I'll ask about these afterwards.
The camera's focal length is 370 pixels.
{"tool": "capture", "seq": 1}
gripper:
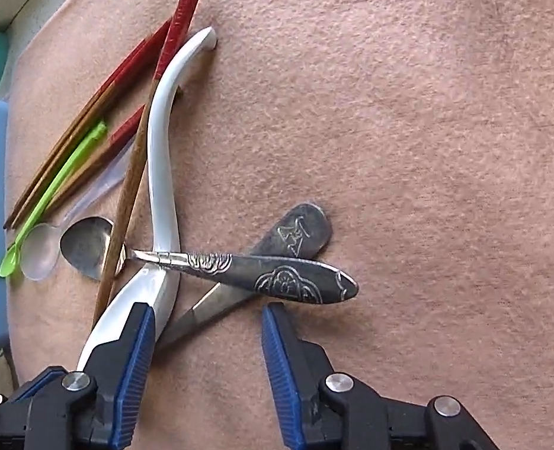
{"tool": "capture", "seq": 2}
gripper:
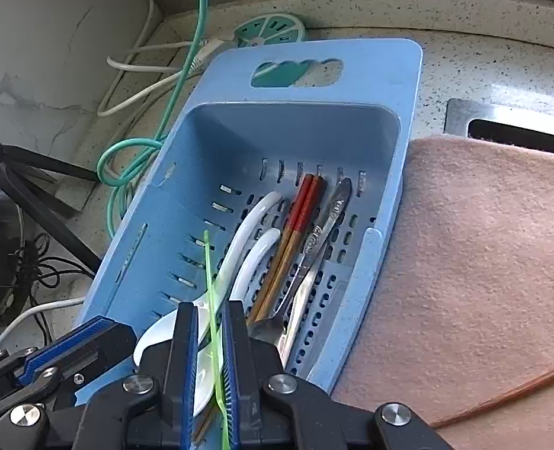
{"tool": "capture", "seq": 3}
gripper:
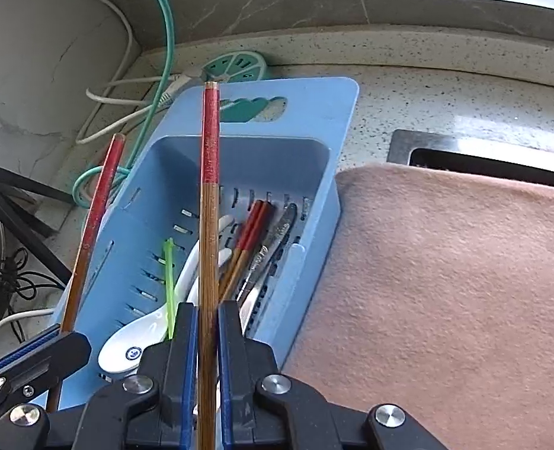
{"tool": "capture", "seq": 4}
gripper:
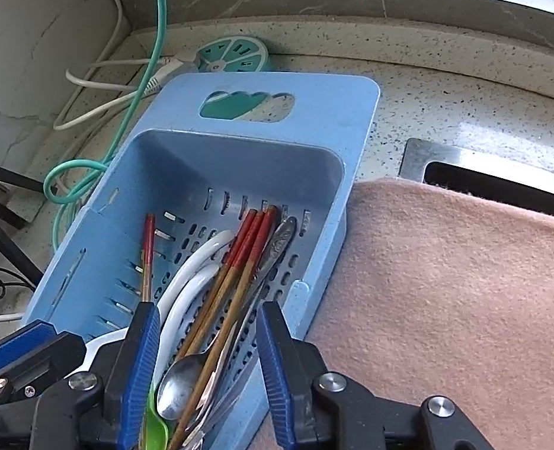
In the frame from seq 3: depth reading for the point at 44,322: 35.4 centimeters
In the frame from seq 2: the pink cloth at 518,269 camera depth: 17.7 centimeters
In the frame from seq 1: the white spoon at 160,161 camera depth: 13.1 centimeters
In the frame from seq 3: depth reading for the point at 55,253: 40.4 centimeters
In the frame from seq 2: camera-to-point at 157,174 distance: 26.0 centimeters
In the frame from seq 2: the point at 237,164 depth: 31.5 centimeters
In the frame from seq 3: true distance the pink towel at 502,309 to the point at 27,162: 50.6 centimeters
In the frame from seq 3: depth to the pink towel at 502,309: 18.9 centimeters
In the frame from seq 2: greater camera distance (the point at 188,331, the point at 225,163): the point at 225,163
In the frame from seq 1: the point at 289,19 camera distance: 11.5 centimeters
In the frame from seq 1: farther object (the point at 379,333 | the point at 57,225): the point at 57,225
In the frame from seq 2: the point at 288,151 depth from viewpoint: 28.4 centimeters
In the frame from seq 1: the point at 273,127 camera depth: 12.1 centimeters
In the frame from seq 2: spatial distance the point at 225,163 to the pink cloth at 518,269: 24.3 centimeters
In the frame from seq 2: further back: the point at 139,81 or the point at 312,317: the point at 139,81
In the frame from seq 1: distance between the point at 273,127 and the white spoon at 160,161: 4.5 centimeters
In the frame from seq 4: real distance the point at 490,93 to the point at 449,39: 6.2 centimeters
